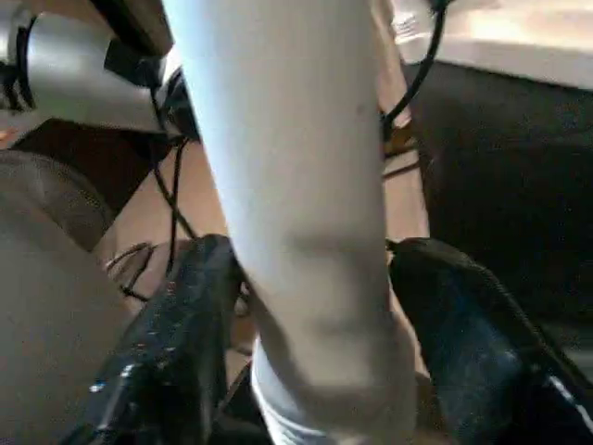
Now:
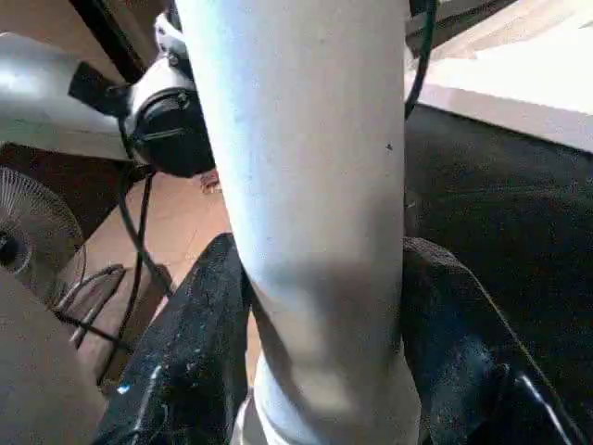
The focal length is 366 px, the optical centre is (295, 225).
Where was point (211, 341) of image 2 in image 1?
on the gripper
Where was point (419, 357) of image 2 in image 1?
on the gripper
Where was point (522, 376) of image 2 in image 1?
on the gripper
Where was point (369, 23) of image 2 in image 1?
out of view
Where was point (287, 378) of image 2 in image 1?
on the gripper
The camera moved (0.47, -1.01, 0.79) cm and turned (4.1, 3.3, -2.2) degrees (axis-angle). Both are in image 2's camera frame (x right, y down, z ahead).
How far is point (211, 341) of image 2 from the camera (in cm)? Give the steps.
Match in image 1: it moves with the camera, so can't triangulate
Depth by eye ≈ 6.6 cm
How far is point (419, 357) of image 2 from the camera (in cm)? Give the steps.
Match in image 1: it moves with the camera, so can't triangulate
Depth by eye ≈ 8.3 cm
